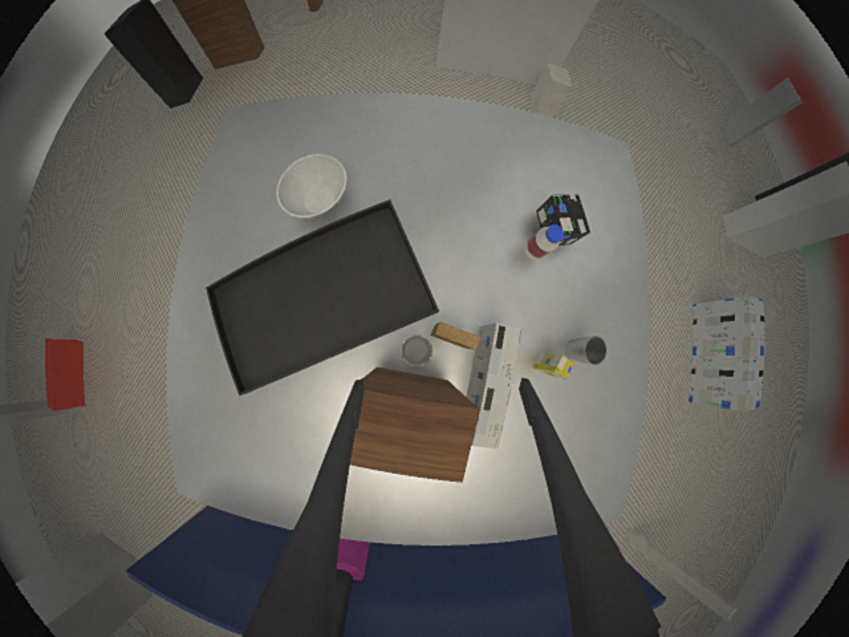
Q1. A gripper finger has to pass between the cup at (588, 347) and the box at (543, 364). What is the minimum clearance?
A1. 0.03 metres

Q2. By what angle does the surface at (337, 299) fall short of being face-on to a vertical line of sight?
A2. 0°

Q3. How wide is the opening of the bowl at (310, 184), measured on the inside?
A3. 0.13 metres

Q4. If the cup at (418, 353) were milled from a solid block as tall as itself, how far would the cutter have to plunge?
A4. 0.04 metres

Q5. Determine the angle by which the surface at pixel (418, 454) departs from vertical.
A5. 90°

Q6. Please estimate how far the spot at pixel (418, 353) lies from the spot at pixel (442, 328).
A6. 0.10 metres

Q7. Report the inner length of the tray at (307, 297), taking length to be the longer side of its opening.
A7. 0.39 metres

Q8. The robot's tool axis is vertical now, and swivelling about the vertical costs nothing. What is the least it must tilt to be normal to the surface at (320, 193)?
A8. 1°

